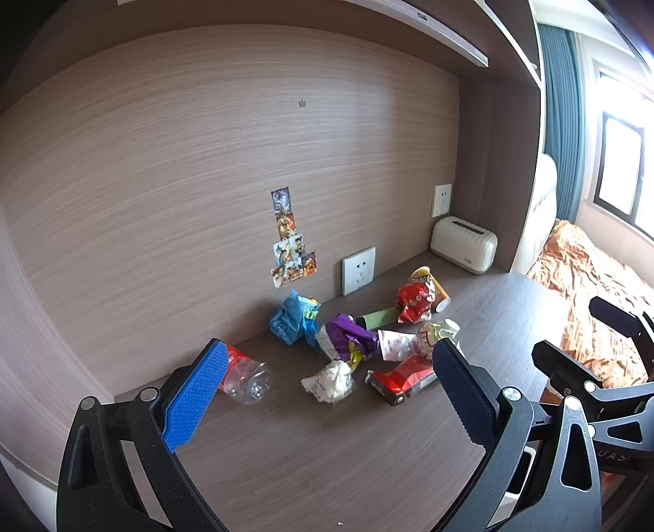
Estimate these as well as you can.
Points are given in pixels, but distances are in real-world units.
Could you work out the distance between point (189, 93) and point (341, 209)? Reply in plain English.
From point (189, 93) to point (341, 209) it is 12.1 inches.
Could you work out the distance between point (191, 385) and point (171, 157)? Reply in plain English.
From point (191, 385) to point (171, 157) it is 10.9 inches.
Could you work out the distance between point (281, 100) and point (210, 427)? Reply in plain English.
From point (281, 100) to point (210, 427) it is 18.4 inches.
